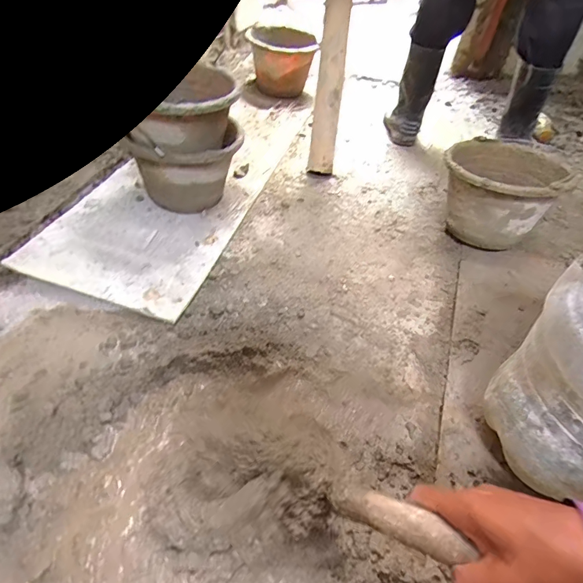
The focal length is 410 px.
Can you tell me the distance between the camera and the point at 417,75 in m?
1.069

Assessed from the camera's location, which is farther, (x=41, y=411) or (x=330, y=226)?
(x=330, y=226)

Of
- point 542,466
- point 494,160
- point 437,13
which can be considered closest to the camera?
point 542,466

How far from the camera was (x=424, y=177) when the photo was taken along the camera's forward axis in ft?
3.427

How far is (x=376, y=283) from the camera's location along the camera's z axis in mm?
793

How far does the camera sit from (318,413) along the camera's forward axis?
0.594m

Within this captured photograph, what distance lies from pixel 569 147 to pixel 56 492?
4.831ft

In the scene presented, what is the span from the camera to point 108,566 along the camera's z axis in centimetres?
38.4

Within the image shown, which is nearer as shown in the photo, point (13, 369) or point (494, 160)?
point (13, 369)

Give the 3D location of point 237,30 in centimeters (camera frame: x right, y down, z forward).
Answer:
(-19.2, -92.9, 145.8)

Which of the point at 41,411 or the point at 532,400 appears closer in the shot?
the point at 532,400

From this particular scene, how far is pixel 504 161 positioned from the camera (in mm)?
859

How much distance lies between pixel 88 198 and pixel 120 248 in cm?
16.4

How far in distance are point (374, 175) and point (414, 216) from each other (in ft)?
0.628

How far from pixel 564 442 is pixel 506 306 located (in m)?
0.357

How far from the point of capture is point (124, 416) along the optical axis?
0.500 meters

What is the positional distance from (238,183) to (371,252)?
1.192 feet

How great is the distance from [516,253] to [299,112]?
0.783 metres

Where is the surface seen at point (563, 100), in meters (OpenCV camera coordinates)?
(0.855, -0.601, 1.288)

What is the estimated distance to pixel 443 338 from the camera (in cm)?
70.1

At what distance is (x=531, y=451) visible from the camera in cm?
46.7

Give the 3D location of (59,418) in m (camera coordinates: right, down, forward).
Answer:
(-0.291, 0.159, 0.513)

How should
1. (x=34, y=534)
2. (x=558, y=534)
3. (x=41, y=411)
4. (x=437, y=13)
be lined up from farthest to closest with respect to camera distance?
(x=437, y=13) > (x=41, y=411) > (x=34, y=534) > (x=558, y=534)
